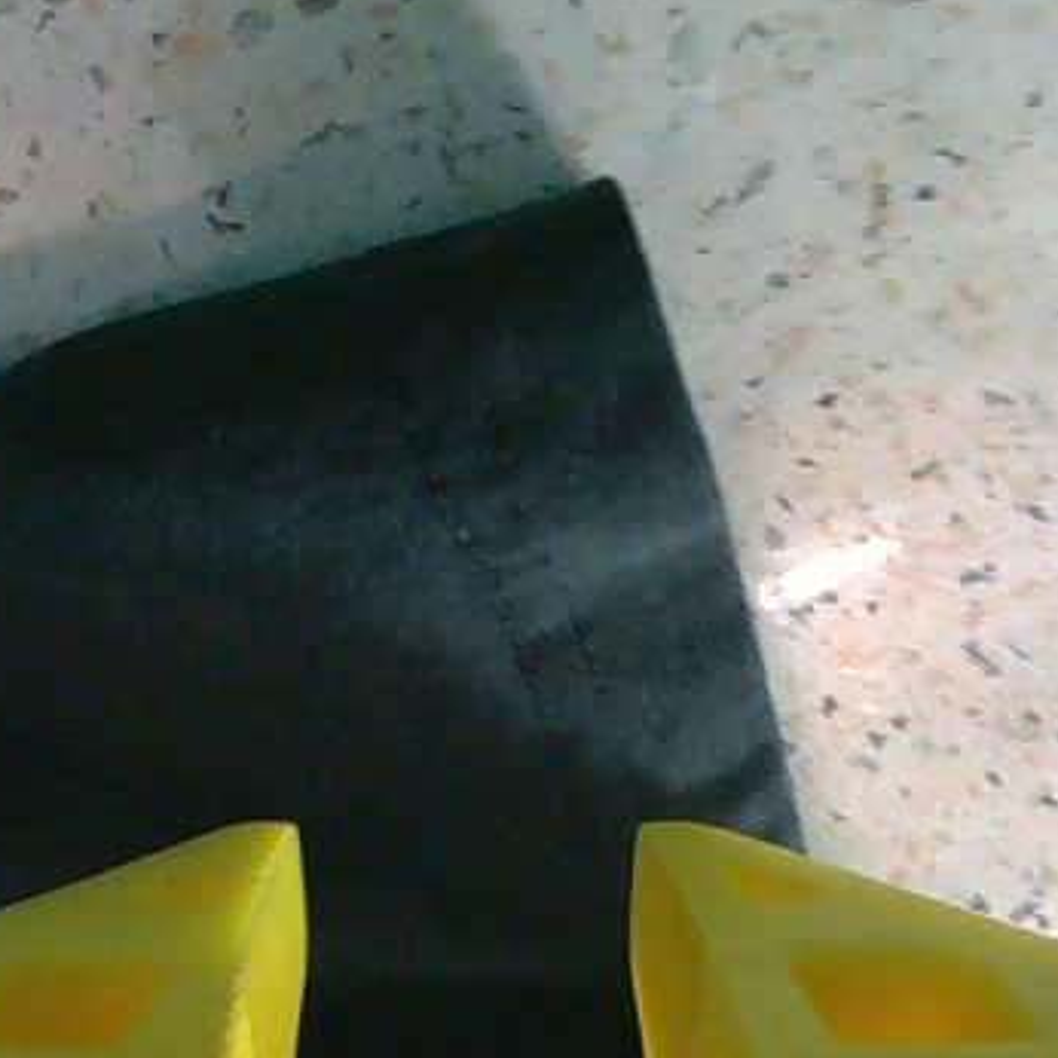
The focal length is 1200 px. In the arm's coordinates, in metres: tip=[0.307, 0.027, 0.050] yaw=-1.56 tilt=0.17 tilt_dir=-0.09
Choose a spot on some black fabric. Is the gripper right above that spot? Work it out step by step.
Black fabric: pixel (340, 548)
Spot straight below the gripper: (460, 670)
Offset right in the picture ≈ -0.012 m
Offset up in the picture ≈ 0.014 m
Picture right, in the arm's axes = (cos(yaw), sin(yaw)) = (cos(-1.56), sin(-1.56)) = (0.011, -1.000)
Picture up, in the arm's axes = (-sin(yaw), cos(yaw)) = (1.000, 0.011)
Move = offset right × picture right + offset up × picture up = -0.012 × (0.011, -1.000) + 0.014 × (1.000, 0.011) = (0.014, 0.012) m
Goal = tip + move = (0.307, 0.027) + (0.014, 0.012) = (0.321, 0.039) m
Length of the move = √(0.014² + 0.012²) = 0.018 m
Lined up (within 0.02 m)? 0.018 < 0.02, so yes
